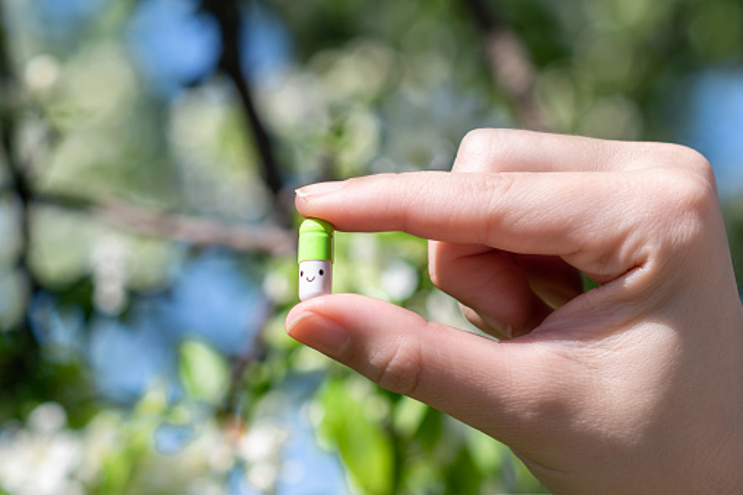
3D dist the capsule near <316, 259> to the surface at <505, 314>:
5.3 centimetres
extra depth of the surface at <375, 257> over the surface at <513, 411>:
11.5 centimetres
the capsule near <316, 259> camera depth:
24.1 centimetres
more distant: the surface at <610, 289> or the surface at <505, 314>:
the surface at <505, 314>
